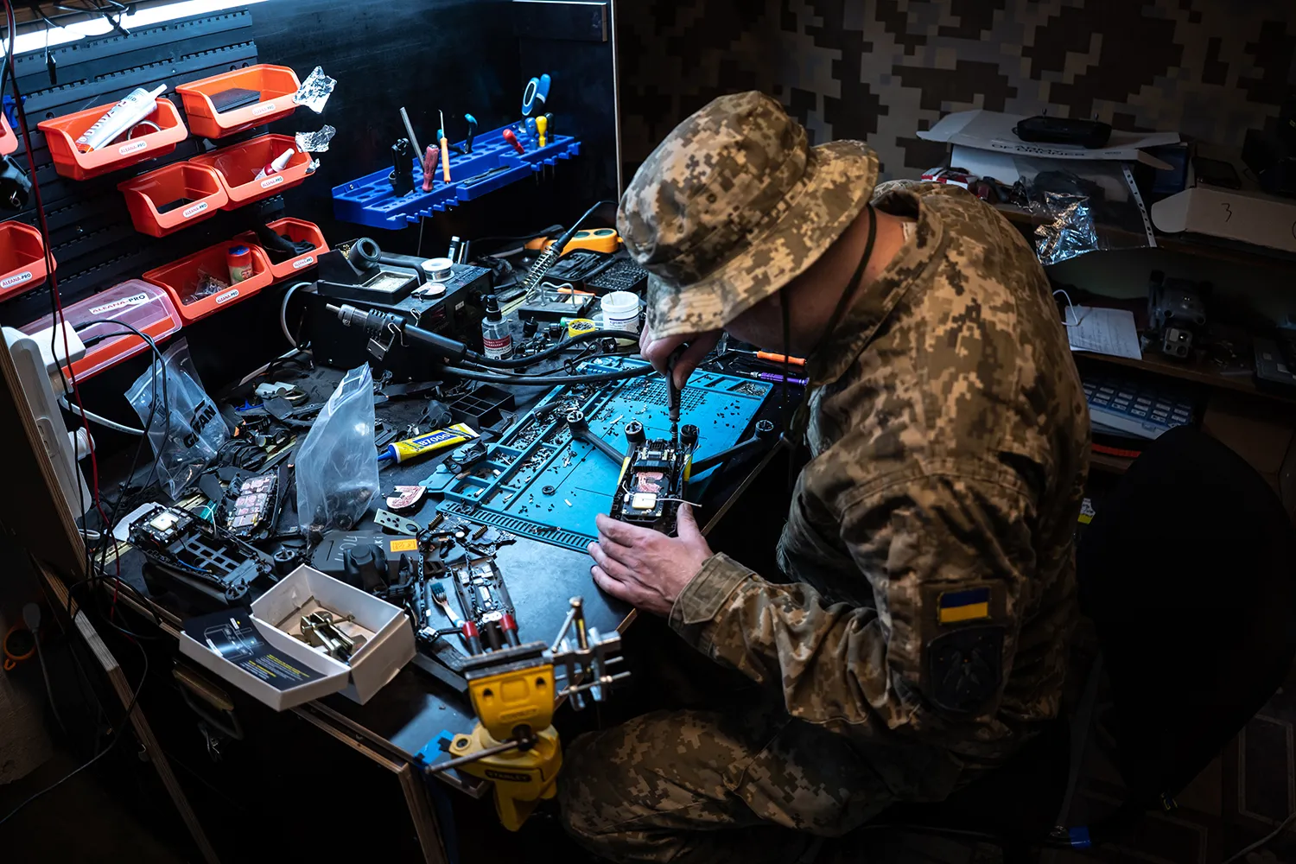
camera depth of the blue anti-static mat: 1.55m
the camouflage boonie hat z distance from camera: 1.15m
the white cardboard box at (x=292, y=657) depth: 1.25m
the transparent plastic bag at (x=339, y=459) compared to the spot at (x=1189, y=211), nearer: the transparent plastic bag at (x=339, y=459)
far object the spot at (x=1222, y=28) vs the spot at (x=751, y=619): the spot at (x=1222, y=28)
